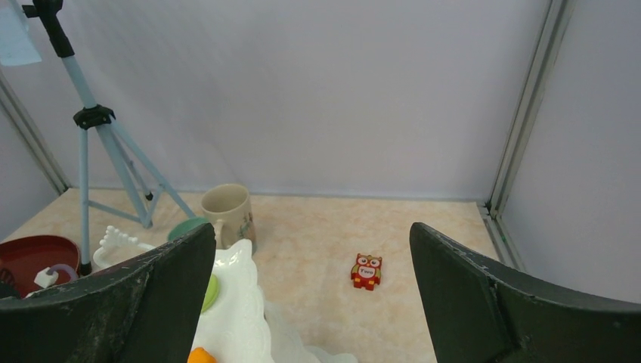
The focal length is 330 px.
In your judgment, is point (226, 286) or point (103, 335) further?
point (226, 286)

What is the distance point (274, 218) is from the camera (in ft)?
2.54

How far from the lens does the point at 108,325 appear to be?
0.07 meters

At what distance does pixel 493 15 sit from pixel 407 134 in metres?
0.28

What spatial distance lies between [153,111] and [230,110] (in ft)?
0.65

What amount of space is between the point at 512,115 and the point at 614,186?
0.908 feet

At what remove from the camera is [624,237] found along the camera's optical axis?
0.43 metres

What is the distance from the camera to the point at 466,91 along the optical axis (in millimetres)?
673

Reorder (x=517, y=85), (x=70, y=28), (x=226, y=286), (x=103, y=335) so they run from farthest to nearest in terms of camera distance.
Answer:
(x=70, y=28), (x=517, y=85), (x=226, y=286), (x=103, y=335)

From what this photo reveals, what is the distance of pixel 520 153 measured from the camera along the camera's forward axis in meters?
0.70

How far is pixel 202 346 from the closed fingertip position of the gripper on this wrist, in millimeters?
180

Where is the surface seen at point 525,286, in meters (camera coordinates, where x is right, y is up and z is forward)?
(0.050, -0.025, 0.079)

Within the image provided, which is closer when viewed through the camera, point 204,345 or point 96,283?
point 96,283

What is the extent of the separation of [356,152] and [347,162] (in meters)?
0.04

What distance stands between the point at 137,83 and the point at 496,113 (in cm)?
80.6

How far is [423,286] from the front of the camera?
13.1 cm

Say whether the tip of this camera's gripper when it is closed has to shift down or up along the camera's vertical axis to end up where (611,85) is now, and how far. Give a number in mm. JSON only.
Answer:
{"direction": "up", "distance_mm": 163}

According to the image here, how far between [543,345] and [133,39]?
0.85m

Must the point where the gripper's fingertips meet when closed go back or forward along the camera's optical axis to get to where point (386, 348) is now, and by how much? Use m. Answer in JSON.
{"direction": "forward", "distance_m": 0.355}

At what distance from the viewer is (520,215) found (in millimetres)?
710

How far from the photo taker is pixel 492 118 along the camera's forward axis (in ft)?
2.29

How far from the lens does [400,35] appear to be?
62.9 centimetres

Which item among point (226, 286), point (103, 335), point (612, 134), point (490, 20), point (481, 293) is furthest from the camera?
point (490, 20)

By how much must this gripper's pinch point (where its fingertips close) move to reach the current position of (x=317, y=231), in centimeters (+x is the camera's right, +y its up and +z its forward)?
(-0.4, -8.5, 58.1)

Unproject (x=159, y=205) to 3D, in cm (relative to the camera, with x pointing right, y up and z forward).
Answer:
(-41.6, -5.5, 84.1)

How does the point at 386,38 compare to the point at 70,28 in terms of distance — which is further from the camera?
the point at 70,28

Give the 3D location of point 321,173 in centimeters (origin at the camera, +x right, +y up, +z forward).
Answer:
(0.2, 2.6, 83.0)
